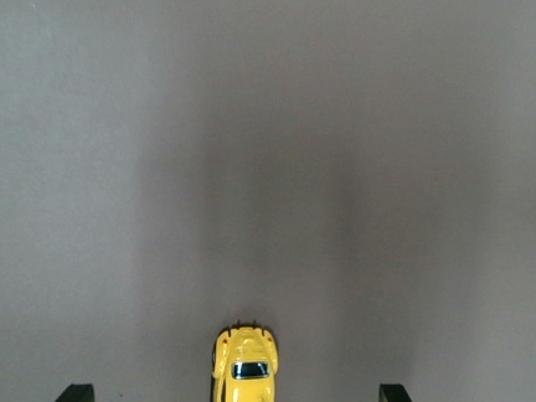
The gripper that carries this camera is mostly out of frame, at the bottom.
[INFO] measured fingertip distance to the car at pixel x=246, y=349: 7 inches
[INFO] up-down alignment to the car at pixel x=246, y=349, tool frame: down 2 inches
